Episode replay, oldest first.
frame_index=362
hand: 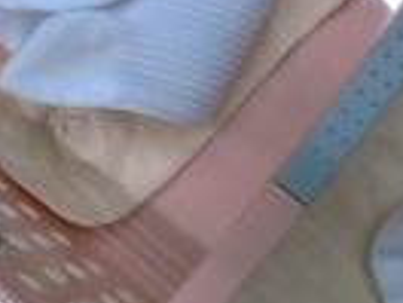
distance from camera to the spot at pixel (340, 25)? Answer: 0.245m
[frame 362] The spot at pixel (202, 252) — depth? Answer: 0.244m
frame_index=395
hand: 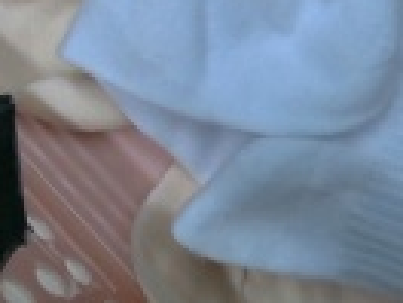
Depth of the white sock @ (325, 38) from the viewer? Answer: 0.147m
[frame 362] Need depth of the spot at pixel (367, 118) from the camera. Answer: 0.160m
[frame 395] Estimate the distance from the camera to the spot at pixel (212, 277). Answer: 0.181m
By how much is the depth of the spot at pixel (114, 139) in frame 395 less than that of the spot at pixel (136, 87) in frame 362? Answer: 0.031m
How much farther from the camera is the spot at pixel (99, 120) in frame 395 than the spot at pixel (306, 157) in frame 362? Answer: 0.028m
